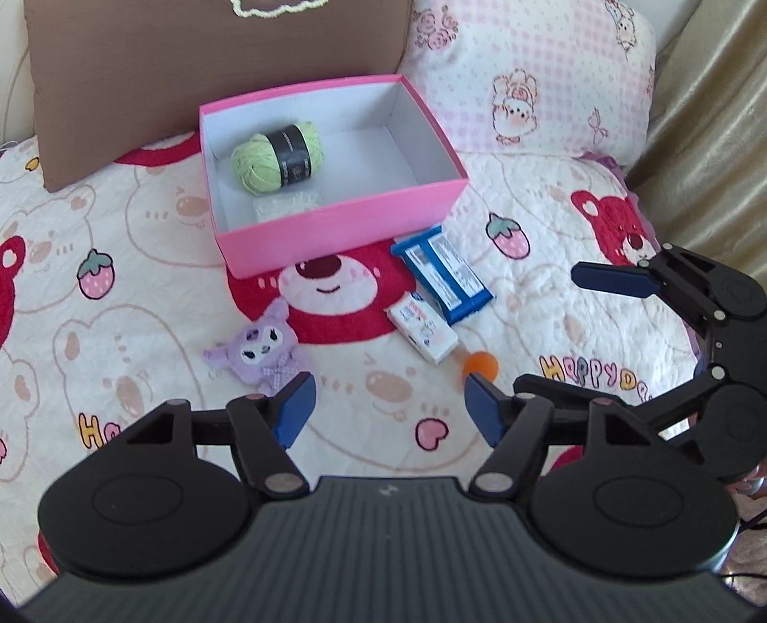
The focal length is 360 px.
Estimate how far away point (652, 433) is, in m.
0.064
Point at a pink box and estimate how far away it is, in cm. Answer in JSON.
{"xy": [392, 176], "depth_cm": 49.9}
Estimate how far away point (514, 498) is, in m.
0.055
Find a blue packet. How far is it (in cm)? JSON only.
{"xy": [430, 256], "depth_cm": 44.1}
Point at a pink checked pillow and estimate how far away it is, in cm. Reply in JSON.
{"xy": [512, 76], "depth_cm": 48.3}
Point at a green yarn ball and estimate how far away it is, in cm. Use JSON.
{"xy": [254, 158], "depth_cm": 38.6}
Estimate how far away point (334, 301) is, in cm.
41.1
